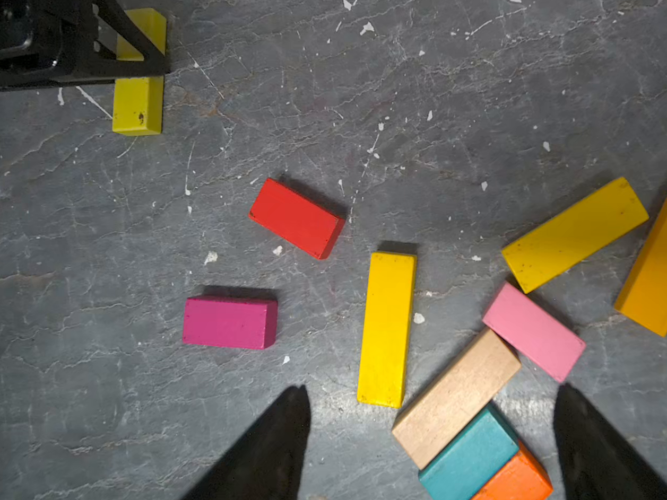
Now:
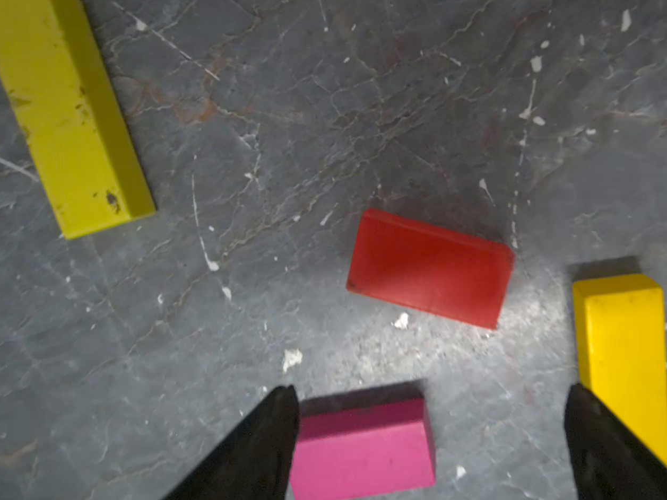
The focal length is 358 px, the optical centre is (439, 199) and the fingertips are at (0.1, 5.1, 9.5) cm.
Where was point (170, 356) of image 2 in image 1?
[147, 238]
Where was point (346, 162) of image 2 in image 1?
[272, 153]
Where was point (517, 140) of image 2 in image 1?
[363, 163]
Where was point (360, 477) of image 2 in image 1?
[222, 333]
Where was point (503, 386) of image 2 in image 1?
[324, 307]
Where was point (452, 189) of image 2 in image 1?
[323, 181]
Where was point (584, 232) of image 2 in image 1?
[389, 223]
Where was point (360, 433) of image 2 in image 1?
[230, 303]
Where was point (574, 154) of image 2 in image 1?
[391, 178]
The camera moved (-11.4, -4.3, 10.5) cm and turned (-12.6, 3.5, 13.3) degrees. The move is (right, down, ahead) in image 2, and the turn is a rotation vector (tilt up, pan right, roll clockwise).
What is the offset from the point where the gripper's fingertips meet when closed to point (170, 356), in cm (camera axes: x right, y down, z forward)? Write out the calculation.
Same point in image 1: (147, 238)
Lens distortion: small
With the camera's turn undone = (147, 238) rotated by (12.6, -3.5, -13.3) degrees = (124, 231)
Shift in y = 231 - 356 = -125 px
Pixels from centre = 231 - 199 = 32 px
Depth = (focal length * move down - pixels from centre * move ahead) / shift = (358 * (-4.3) - 32 * 10.5) / (-125) = (-1539.4 - 336) / (-125) = -1875.4 / (-125) = 15.0 cm
Right of the camera ~ -11.3 cm
Down from the camera ~ 6.2 cm
Offset = (right, down, depth) - fingertips = (-11.3, 6.2, 15.0) - (0.1, 5.1, 9.5) = (-11.4, 1.1, 5.5) cm
Would the fingertips close on that exact spot? no
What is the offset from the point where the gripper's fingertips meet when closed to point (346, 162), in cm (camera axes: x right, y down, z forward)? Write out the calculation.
Same point in image 1: (272, 153)
Lens distortion: small
With the camera's turn undone = (272, 153) rotated by (12.6, -3.5, -13.3) degrees = (221, 114)
Shift in x = 221 - 346 = -125 px
Pixels from centre = 221 - 439 = -218 px
Depth = (focal length * move right - pixels from centre * move ahead) / shift = (358 * (-11.4) - (-218) * 10.5) / (-125) = (-4081.2 - (-2289)) / (-125) = -1792.2 / (-125) = 14.3 cm
Right of the camera = (x - centre x) * depth / focal length = (346 - 439) * 14.3 / 358 = -3.7 cm
Down from the camera = (y - centre y) * depth / focal length = (162 - 199) * 14.3 / 358 = -1.5 cm
Offset = (right, down, depth) - fingertips = (-3.7, -1.5, 14.3) - (0.1, 5.1, 9.5) = (-3.8, -6.6, 4.8) cm
Would the fingertips close on that exact spot? no
